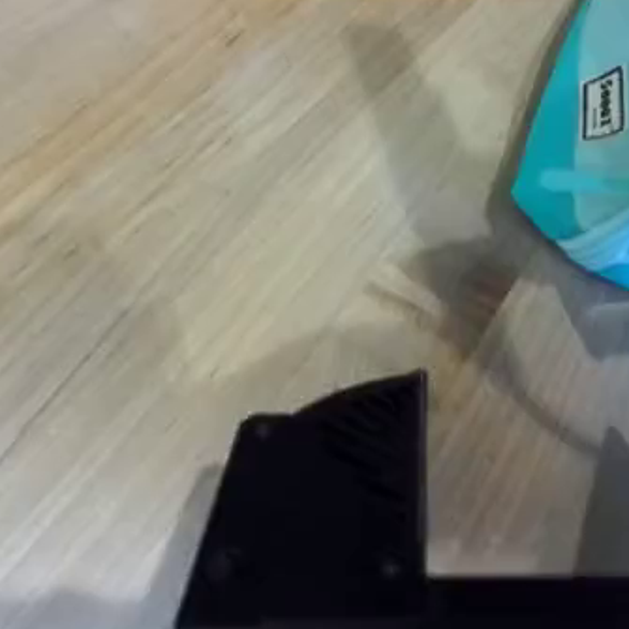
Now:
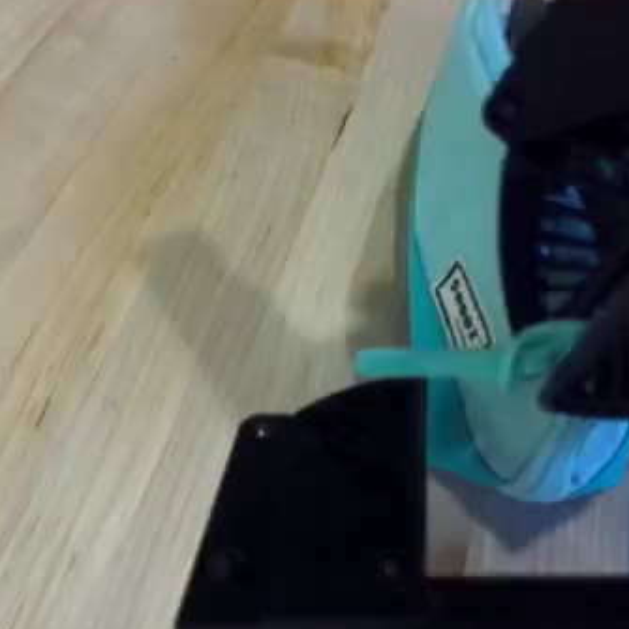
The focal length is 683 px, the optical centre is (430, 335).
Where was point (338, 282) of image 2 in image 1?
[481, 63]
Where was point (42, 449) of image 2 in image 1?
[227, 61]
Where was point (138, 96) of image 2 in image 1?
out of view
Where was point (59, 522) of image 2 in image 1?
[225, 113]
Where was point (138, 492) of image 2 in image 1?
[288, 123]
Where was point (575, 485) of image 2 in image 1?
[624, 253]
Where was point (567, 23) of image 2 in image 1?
out of view
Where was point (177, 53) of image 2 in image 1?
out of view
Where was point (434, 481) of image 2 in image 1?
[508, 225]
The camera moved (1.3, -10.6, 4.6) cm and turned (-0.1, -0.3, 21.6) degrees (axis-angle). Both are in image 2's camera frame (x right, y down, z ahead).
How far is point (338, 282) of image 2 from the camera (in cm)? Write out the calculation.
In image 1: (481, 63)
Lens distortion: small
Without the rotation = (481, 63) rotated by (0.1, 0.3, -21.6) degrees = (381, 61)
Parallax in y = 61 - 282 = -221 px
Pixels from centre = 61 - 335 = -274 px
Depth = (focal length * move down - pixels from centre * move ahead) / parallax = (683 * (-10.6) - (-274) * 4.6) / (-221) = (-7239.8 - (-1260.4)) / (-221) = -5979.4 / (-221) = 27.1 cm
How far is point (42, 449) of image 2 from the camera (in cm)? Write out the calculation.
In image 1: (227, 61)
Lens distortion: small
Without the rotation = (227, 61) rotated by (0.1, 0.3, -21.6) degrees = (144, 153)
Parallax in y = 153 - 449 = -296 px
Pixels from centre = 153 - 335 = -182 px
Depth = (focal length * move down - pixels from centre * move ahead) / parallax = (683 * (-10.6) - (-182) * 4.6) / (-296) = (-7239.8 - (-837.2)) / (-296) = -6402.6 / (-296) = 21.6 cm
